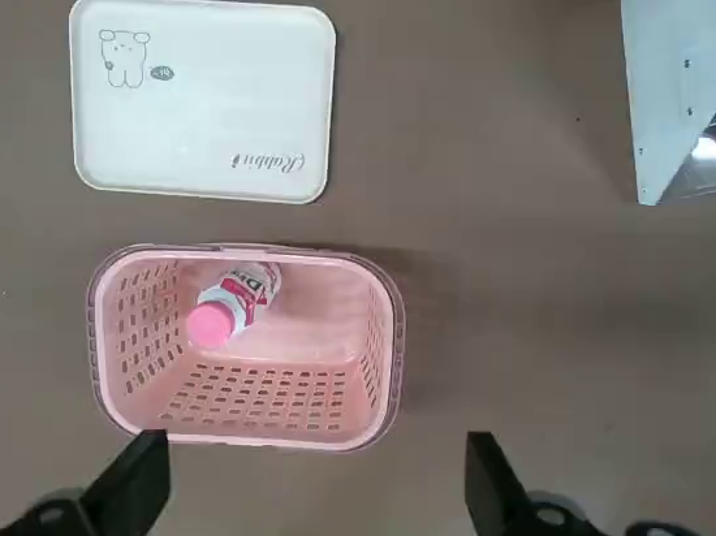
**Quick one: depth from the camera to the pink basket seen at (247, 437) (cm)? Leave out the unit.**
50.5

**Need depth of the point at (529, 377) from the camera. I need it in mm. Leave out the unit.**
657

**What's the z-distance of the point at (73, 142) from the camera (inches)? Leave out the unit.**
23.9

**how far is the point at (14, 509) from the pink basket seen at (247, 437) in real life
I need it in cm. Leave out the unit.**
46.9

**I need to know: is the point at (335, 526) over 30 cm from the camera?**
Yes.

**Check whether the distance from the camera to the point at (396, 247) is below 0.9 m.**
Yes.

